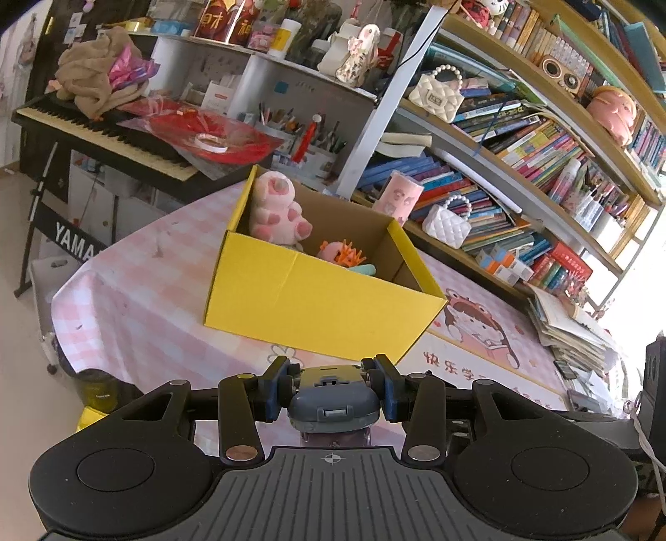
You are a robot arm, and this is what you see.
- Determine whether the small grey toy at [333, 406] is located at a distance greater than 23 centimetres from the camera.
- no
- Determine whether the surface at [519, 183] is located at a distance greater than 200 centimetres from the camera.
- no
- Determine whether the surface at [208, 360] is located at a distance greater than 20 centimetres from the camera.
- yes
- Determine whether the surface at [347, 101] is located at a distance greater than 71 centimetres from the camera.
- yes
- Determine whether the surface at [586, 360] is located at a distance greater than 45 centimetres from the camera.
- yes
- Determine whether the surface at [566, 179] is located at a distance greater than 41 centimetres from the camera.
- yes
